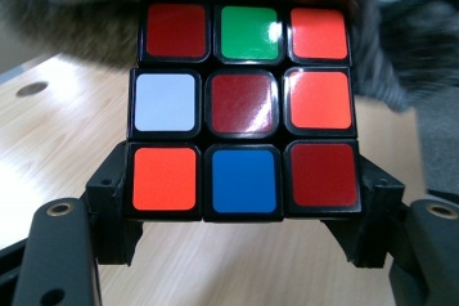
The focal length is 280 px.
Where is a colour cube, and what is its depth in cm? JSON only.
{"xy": [243, 154], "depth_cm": 7.7}
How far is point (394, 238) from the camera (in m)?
0.074
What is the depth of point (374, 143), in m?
0.251
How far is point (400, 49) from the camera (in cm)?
10.2
